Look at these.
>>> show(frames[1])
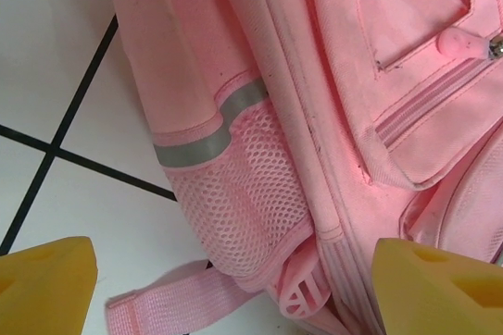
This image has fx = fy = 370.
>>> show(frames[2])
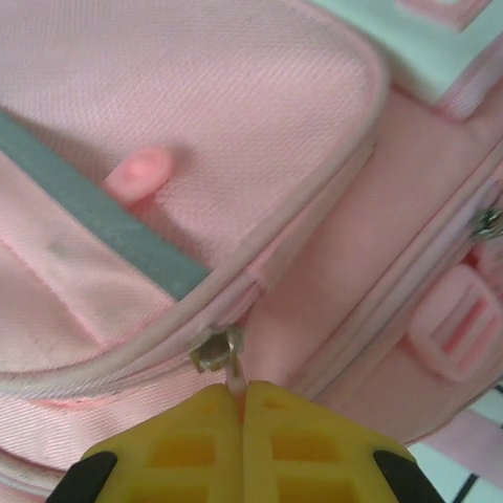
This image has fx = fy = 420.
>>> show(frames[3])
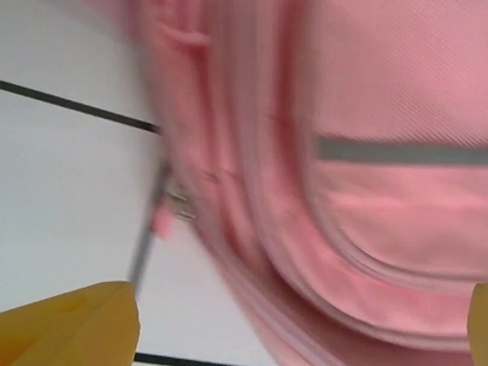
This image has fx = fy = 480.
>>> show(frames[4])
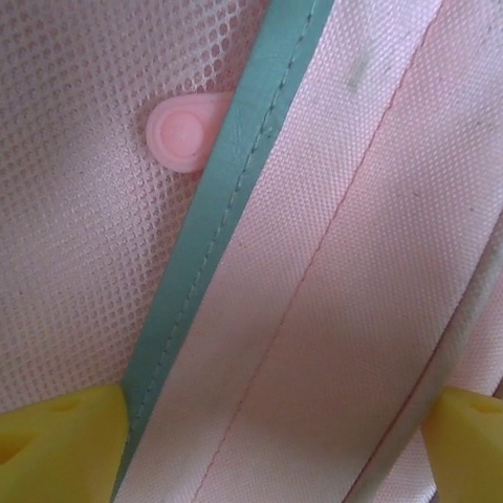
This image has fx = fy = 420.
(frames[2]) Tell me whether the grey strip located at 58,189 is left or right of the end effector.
left
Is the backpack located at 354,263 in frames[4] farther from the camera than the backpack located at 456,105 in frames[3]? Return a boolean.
False
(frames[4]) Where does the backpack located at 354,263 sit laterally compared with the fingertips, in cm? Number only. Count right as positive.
1.7
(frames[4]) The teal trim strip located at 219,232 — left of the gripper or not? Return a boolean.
True
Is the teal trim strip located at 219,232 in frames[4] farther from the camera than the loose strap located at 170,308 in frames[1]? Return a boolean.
False
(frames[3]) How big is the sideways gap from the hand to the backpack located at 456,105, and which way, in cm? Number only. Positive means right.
6.9
